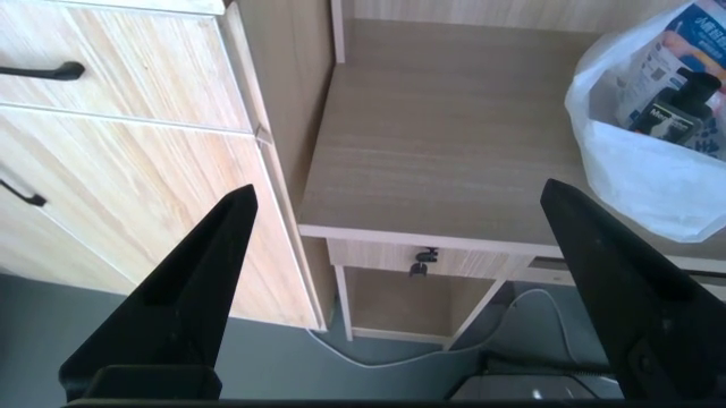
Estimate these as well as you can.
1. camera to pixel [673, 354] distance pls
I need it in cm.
I'd say 7.6 centimeters.
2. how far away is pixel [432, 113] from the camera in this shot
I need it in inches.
Its depth is about 23.0 inches.
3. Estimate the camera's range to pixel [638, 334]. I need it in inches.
Roughly 3.4 inches.
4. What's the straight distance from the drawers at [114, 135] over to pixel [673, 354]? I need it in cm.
Around 52.3 centimeters, point to point.
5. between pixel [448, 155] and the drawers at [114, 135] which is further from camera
Probably pixel [448, 155].
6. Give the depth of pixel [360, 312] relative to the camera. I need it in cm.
Around 101.1 centimeters.
